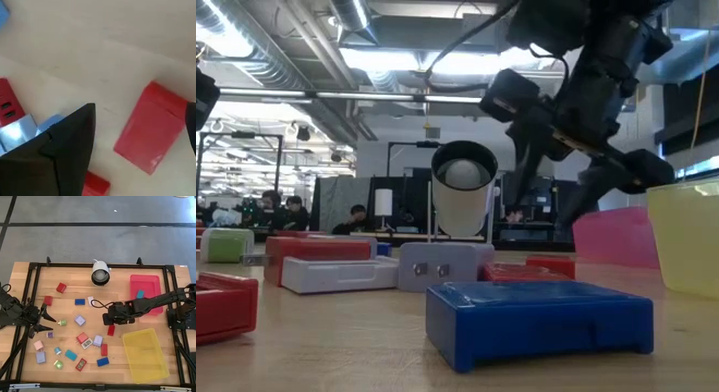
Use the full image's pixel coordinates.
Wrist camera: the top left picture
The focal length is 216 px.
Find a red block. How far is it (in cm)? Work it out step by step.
Position in the image: (151, 127)
Endpoints: (131, 116), (174, 140)
Size in the image = sqrt((174 - 131)^2 + (140 - 116)^2) = 49 px
True size: about 3.4 cm
Depth = focal length * true size / size in the image = 216 * 3.4 / 49 = 15.0 cm
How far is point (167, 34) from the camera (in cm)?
14.1
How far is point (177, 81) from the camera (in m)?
0.15
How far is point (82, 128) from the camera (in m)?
0.08
